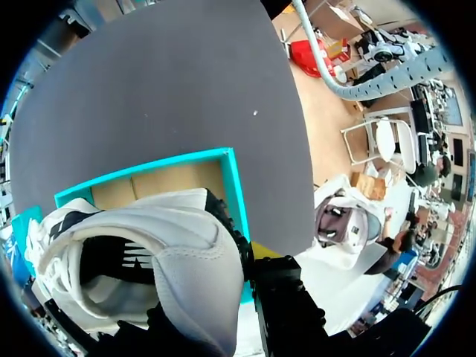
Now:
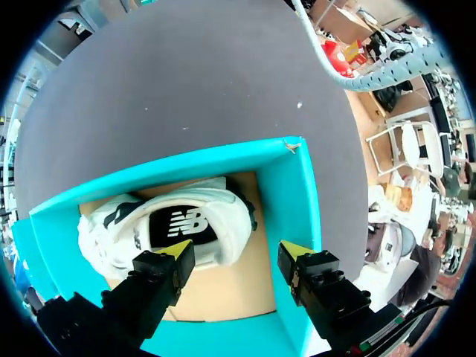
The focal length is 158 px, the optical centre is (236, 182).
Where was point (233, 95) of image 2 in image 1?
[207, 107]
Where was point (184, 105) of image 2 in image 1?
[174, 114]
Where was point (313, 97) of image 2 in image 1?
[268, 105]
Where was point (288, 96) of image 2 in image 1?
[247, 106]
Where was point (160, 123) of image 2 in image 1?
[157, 126]
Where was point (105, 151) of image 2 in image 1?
[114, 145]
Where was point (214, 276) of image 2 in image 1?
hidden
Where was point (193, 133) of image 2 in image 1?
[179, 134]
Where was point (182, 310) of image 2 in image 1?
hidden
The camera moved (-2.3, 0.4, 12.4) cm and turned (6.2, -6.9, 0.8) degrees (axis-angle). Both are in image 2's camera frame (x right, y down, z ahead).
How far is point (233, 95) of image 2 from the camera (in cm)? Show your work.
Same point in image 1: (207, 107)
Lens distortion: too large to triangulate
Depth by eye ≈ 21.9 cm
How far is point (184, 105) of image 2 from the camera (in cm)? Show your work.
Same point in image 1: (174, 114)
Lens distortion: too large to triangulate
Depth by eye ≈ 21.3 cm
